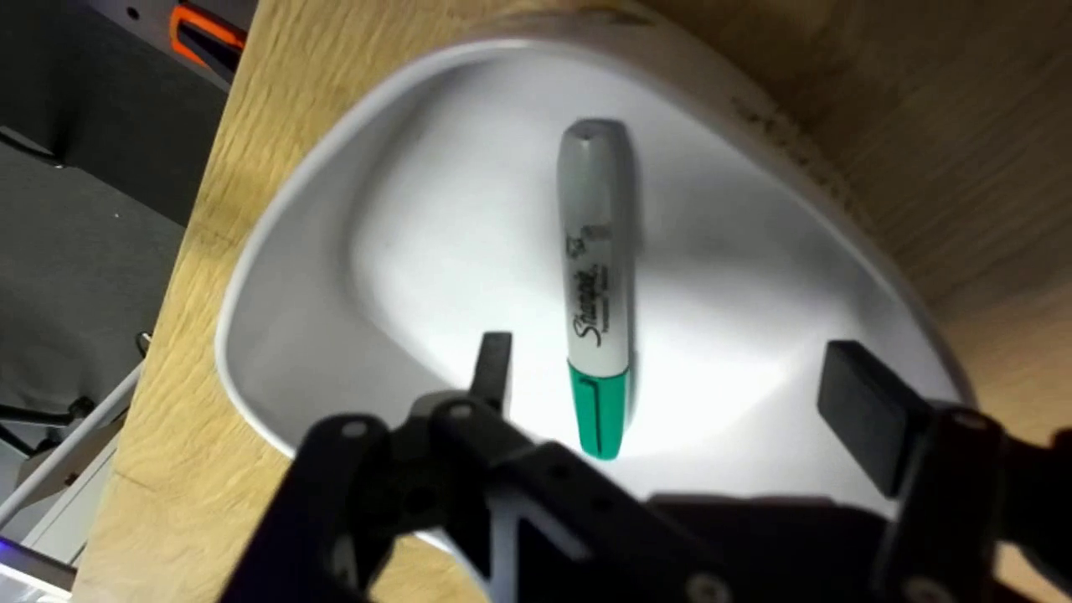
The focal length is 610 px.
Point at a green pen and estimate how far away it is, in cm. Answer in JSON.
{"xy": [593, 152], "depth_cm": 17.0}
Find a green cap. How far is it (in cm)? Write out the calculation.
Pixel: (600, 392)
Edge pixels: (575, 411), (626, 413)
Span in pixels = √((626 − 575)² + (413 − 411)²) = 51 px
Physical span ≈ 1.9 cm
Distance = focal length × physical span / span in pixels = 610 × 1.9 / 51 = 22.7 cm
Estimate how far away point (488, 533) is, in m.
0.101
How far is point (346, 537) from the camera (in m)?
0.088
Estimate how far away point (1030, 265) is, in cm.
18.1
